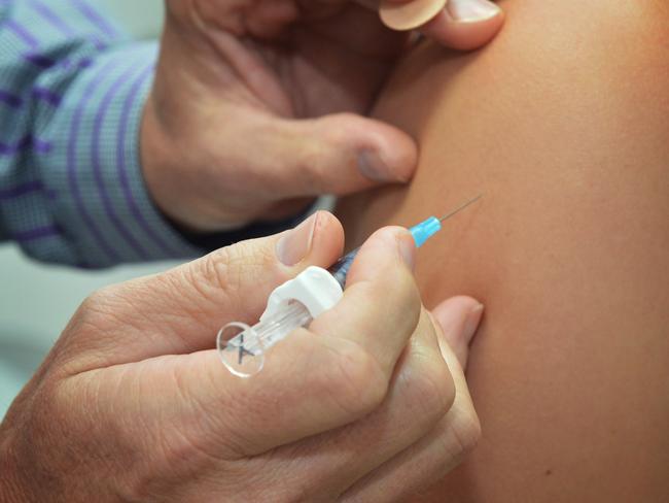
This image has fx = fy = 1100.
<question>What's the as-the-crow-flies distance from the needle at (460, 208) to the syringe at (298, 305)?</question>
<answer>approx 6.7 cm</answer>
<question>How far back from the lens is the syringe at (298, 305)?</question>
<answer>Around 21.4 cm.</answer>
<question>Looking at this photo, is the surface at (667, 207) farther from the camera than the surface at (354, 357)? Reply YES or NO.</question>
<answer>YES.</answer>
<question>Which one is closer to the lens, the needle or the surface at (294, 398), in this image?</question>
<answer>The closer one is the surface at (294, 398).</answer>
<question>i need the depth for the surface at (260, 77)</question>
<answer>Somewhere near 34.2 cm.</answer>
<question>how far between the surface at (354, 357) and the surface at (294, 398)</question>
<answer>Somewhere around 1.4 cm.</answer>
